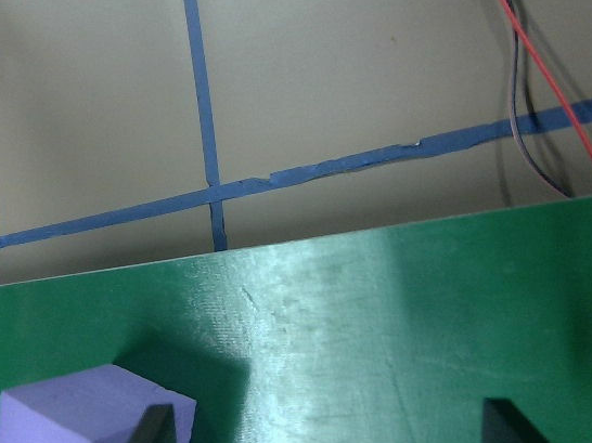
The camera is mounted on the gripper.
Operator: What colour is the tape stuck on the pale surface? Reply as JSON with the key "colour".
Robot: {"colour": "blue"}
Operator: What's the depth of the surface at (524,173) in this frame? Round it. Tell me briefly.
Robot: Somewhere near 24 centimetres.
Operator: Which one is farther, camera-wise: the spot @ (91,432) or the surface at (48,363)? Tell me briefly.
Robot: the surface at (48,363)
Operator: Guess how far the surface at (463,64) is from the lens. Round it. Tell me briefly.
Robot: The surface at (463,64) sits about 25 centimetres away.
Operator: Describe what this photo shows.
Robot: A smooth green surface fills the lower part of the view, with a pale purple object at its lower left and dark gripper tips at the bottom edge. Beyond it is a light grey-beige surface marked with crossing strips of blue tape. A red wire and a dark wire run through the upper right.
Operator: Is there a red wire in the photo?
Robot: Yes, there is a red wire at the upper right.
